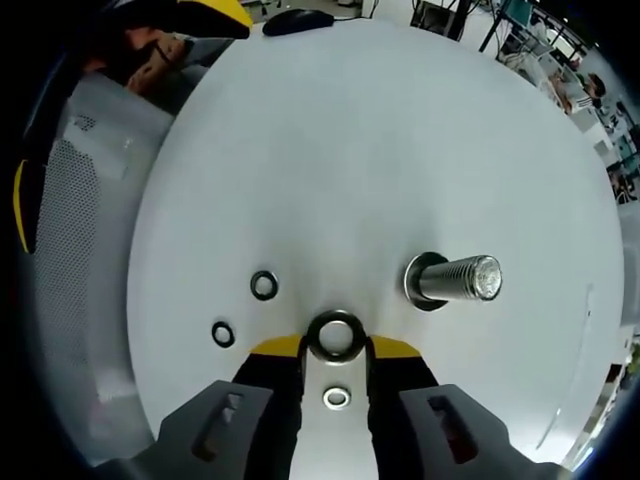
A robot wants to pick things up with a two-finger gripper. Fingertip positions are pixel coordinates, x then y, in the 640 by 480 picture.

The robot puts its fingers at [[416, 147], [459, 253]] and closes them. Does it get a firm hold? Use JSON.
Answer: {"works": false, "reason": "finger_hits_object"}

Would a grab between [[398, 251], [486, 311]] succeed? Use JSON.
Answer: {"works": true}

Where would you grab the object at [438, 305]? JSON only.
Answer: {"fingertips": [[436, 238], [458, 322]]}

